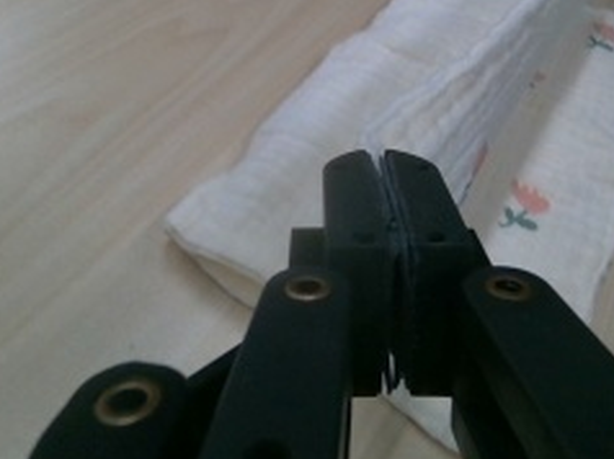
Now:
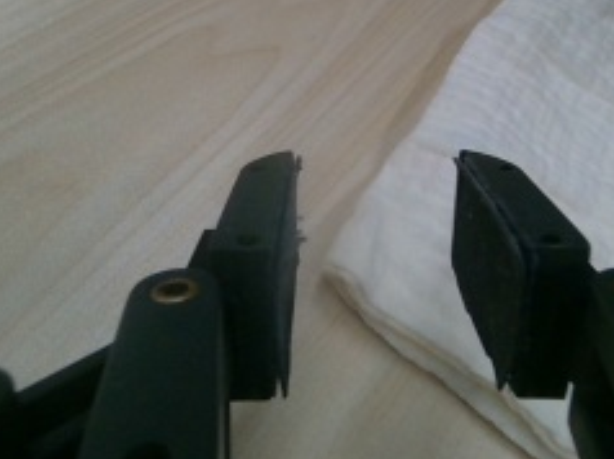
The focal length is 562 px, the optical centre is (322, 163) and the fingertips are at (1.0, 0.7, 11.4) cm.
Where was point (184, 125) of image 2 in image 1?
[160, 79]
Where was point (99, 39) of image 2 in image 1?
[98, 32]
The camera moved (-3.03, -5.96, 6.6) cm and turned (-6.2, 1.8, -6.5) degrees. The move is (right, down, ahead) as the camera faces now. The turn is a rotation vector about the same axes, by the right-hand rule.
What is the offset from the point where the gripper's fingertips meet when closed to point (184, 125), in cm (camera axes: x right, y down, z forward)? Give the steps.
In image 1: (160, 79)
Lens distortion: small
With the camera's turn undone = (160, 79) rotated by (6.2, -1.8, 6.5) degrees = (151, -5)
Disparity in y = -5 - 125 = -130 px
Pixels from centre = -5 - 163 = -168 px
Depth = (focal length * move down - pixels from centre * move ahead) / disparity = (562 * (-5.96) - (-168) * 6.6) / (-130) = (-3349.52 - (-1108.8)) / (-130) = -2240.72 / (-130) = 17.2 cm
Right of the camera = (x - centre x) * depth / focal length = (184 - 322) * 17.2 / 562 = -4.2 cm
Down from the camera = (y - centre y) * depth / focal length = (125 - 163) * 17.2 / 562 = -1.2 cm
Offset = (right, down, depth) - fingertips = (-4.2, -1.2, 17.2) - (1.0, 0.7, 11.4) = (-5.2, -1.9, 5.8) cm
Between the fingers? no
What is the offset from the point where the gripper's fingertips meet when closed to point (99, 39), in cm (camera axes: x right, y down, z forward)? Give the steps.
In image 1: (98, 32)
Lens distortion: small
With the camera's turn undone = (98, 32) rotated by (6.2, -1.8, 6.5) degrees = (90, -63)
Disparity in y = -63 - 39 = -102 px
Pixels from centre = -63 - 163 = -226 px
Depth = (focal length * move down - pixels from centre * move ahead) / disparity = (562 * (-5.96) - (-226) * 6.6) / (-102) = (-3349.52 - (-1491.6)) / (-102) = -1857.92 / (-102) = 18.2 cm
Right of the camera = (x - centre x) * depth / focal length = (99 - 322) * 18.2 / 562 = -7.2 cm
Down from the camera = (y - centre y) * depth / focal length = (39 - 163) * 18.2 / 562 = -4.0 cm
Offset = (right, down, depth) - fingertips = (-7.2, -4.0, 18.2) - (1.0, 0.7, 11.4) = (-8.2, -4.7, 6.8) cm
Between the fingers? no
